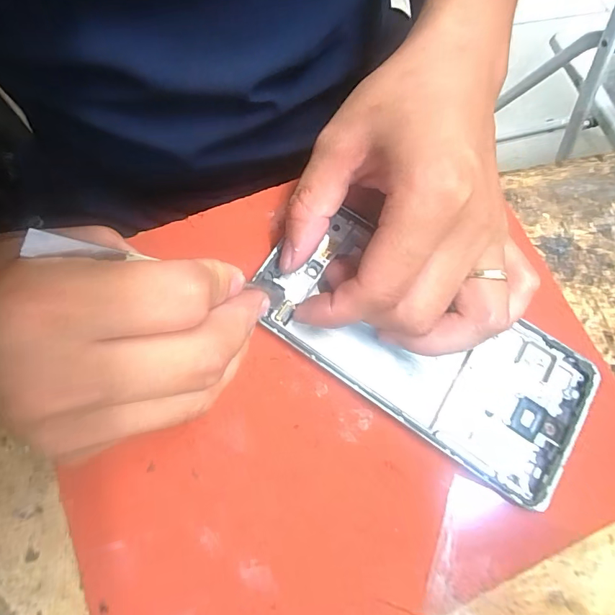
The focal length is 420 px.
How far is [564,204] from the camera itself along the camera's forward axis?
9.69 inches

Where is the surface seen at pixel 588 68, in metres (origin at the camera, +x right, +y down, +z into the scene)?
(0.401, -0.349, 0.611)

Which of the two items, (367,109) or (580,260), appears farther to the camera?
(580,260)

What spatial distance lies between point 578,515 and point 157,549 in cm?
18.4

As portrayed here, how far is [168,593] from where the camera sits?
179 millimetres

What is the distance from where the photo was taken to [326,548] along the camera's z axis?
192mm

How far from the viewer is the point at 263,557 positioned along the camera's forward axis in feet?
0.613

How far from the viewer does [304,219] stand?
188 mm

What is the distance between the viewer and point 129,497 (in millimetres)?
183

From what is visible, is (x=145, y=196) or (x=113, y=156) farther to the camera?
(x=145, y=196)

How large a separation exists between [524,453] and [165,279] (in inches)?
6.98

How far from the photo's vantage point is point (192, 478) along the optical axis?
188mm

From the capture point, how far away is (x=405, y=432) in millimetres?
204

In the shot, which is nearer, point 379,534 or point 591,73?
point 379,534

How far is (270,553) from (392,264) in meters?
0.131

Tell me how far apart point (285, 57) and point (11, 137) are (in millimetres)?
569

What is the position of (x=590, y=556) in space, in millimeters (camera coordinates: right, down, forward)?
(120, 105, 209)

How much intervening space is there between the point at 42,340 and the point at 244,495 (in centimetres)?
11.6

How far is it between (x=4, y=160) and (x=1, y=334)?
672mm

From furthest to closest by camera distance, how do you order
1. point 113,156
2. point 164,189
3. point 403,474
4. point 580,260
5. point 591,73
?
point 591,73 > point 164,189 > point 113,156 > point 580,260 > point 403,474

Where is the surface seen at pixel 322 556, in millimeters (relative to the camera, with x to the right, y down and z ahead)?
(4, 102, 191)

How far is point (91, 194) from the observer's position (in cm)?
31.8

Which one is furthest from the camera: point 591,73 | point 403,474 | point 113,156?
point 591,73
